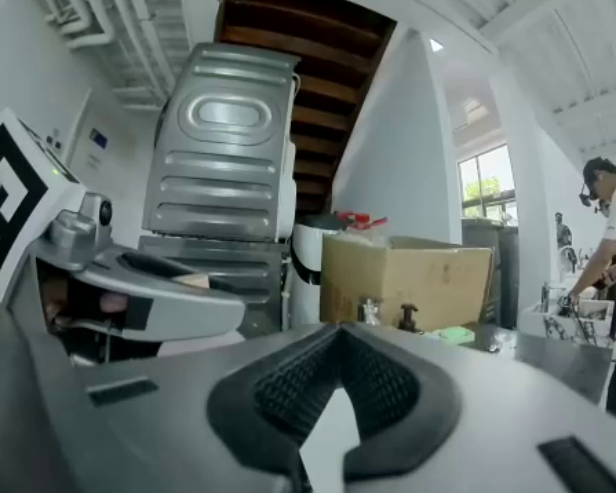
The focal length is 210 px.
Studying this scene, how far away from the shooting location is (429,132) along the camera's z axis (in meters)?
0.968

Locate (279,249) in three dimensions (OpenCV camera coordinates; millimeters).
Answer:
(-103, 13, 746)

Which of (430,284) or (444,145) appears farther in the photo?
(444,145)

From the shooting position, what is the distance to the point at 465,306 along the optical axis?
0.626m

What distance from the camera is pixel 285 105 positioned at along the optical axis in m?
0.734

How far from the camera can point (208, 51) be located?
2.101 feet

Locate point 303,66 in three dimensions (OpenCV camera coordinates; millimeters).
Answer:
(-82, -1423, 1311)

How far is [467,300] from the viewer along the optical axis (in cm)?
62.7

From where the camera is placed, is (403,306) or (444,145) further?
(444,145)

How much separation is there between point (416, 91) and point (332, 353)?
5.140 ft

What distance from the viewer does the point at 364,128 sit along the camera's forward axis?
5.653ft

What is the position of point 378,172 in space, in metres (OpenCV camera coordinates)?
(0.551, -0.581, 1.510)

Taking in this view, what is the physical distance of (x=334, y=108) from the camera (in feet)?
5.352

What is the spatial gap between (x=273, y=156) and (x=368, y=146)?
1.261m

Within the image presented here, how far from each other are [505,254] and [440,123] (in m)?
1.140

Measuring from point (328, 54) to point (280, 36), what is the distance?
0.400 meters

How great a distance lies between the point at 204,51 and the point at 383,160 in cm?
133.7

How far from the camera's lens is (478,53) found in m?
0.877

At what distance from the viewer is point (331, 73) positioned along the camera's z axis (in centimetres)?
136.2

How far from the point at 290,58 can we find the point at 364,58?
105.1 centimetres

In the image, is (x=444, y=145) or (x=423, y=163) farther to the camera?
(x=423, y=163)

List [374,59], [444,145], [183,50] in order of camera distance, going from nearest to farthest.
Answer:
1. [444,145]
2. [374,59]
3. [183,50]

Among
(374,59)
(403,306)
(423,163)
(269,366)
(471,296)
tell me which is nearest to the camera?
(269,366)
